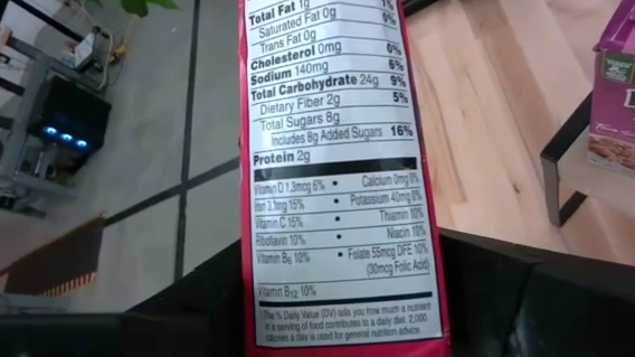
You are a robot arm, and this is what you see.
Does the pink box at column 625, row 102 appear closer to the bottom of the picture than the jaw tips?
no
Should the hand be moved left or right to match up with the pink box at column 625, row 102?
right
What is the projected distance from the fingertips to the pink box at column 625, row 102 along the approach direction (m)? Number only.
0.077
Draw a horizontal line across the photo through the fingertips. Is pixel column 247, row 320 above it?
no
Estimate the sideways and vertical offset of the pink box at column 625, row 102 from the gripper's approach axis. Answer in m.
0.143 right; 0.032 up
